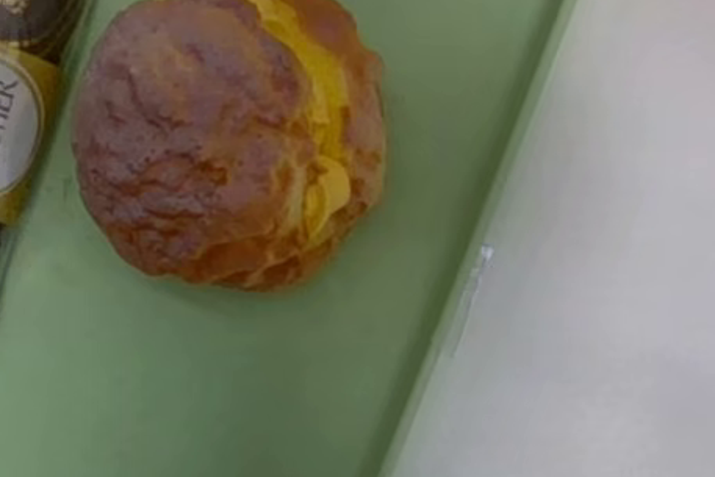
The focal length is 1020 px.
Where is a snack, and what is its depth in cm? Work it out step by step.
Position in the image: (232, 138)
Opposite edges: (72, 133), (385, 133)
Size in pixels = 385 − 72 = 313 px
Real size ≈ 7.2 cm
Distance = focal length × real size / size in pixels = 1020 × 7.2 / 313 = 23.5 cm
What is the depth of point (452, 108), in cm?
26.7
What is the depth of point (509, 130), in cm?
26.4
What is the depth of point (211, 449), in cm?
26.4
